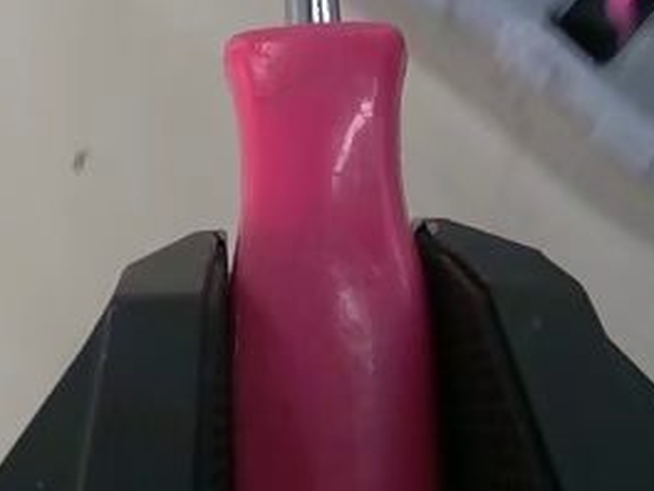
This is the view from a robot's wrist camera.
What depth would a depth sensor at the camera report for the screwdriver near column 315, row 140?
about 91 mm
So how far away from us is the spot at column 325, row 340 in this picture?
about 83 mm
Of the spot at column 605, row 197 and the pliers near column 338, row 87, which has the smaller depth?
can't see any pliers
